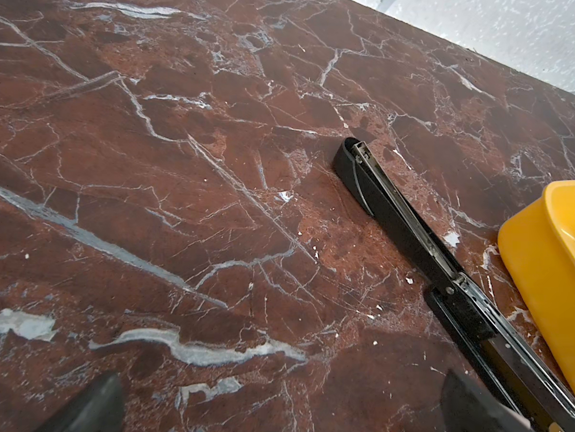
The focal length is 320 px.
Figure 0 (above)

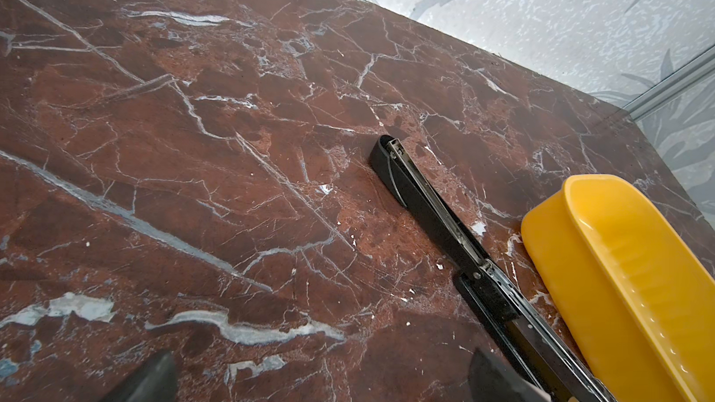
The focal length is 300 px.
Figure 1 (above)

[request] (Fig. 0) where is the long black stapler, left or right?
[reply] right
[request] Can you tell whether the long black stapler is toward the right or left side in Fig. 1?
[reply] right
